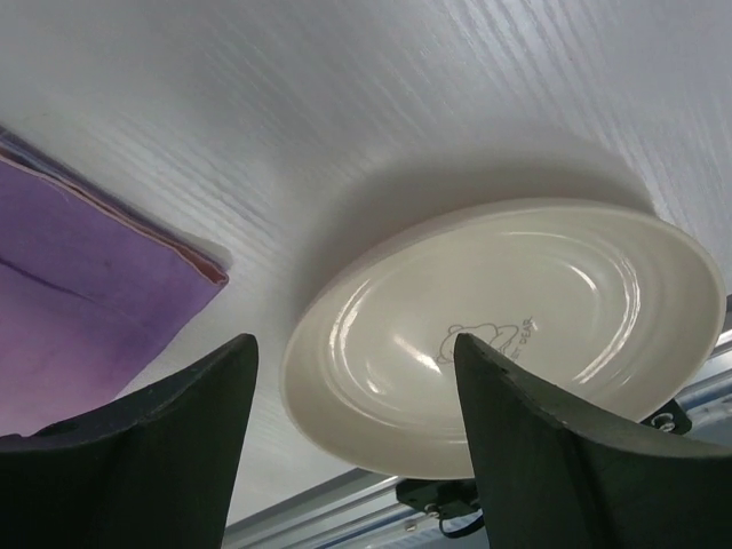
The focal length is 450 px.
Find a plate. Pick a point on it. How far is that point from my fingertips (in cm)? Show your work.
Where the fingertips would meet: pixel (354, 339), depth ≈ 14.9 cm
Plate: pixel (596, 294), depth ≈ 20.8 cm
Forward = object depth - fingertip depth = 20.8 - 14.9 = 5.9 cm
Right of the fingertips ≈ 11.2 cm
Down from the fingertips ≈ -1.3 cm
Distance = sqrt(forward^2 + right^2 + down^2) = sqrt(5.9^2 + 11.2^2 + (-1.3)^2) = 12.7 cm
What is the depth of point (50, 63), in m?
0.131
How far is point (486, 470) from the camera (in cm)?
11.2
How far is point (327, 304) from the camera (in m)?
0.201
